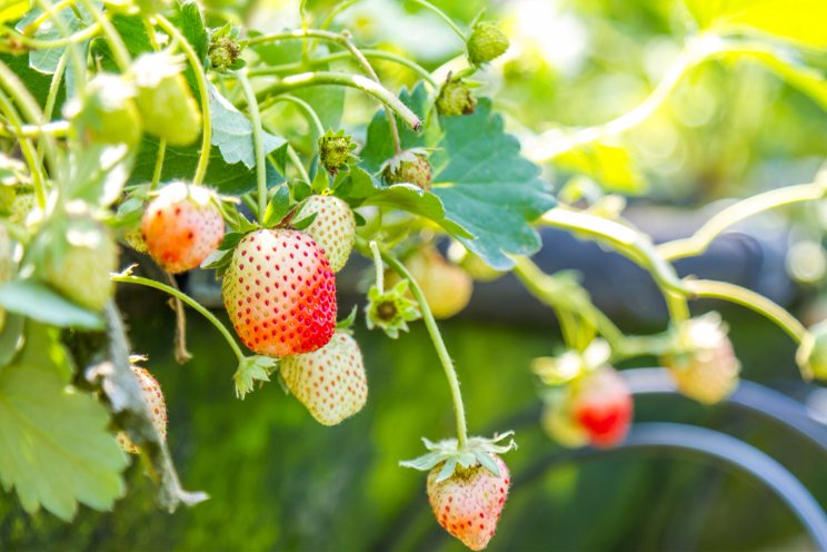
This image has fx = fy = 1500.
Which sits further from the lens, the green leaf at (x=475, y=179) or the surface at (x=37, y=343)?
green leaf at (x=475, y=179)
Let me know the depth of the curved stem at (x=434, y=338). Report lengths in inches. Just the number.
17.4
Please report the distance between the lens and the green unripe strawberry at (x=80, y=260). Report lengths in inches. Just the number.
12.6
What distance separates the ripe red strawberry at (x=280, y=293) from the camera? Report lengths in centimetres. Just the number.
40.2
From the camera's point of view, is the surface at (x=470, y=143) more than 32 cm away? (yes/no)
Yes
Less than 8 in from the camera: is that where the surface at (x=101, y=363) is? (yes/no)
No
